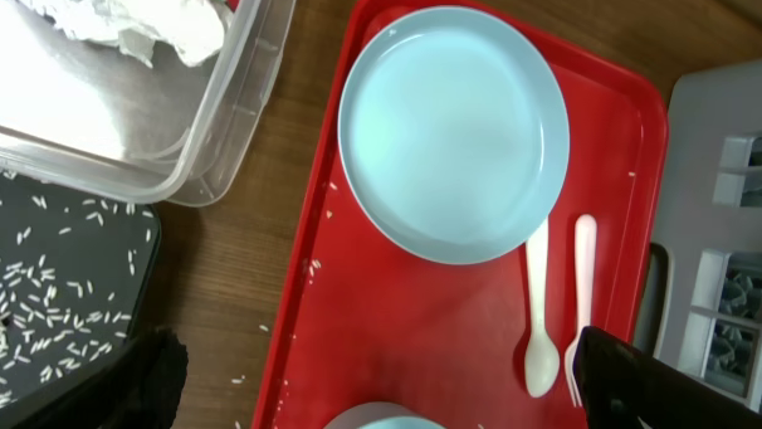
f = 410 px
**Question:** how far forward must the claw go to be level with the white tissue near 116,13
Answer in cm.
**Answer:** 16.6 cm

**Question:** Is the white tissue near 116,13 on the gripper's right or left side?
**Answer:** left

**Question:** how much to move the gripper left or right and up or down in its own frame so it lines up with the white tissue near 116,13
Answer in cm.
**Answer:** 14.0 cm left, 6.9 cm up

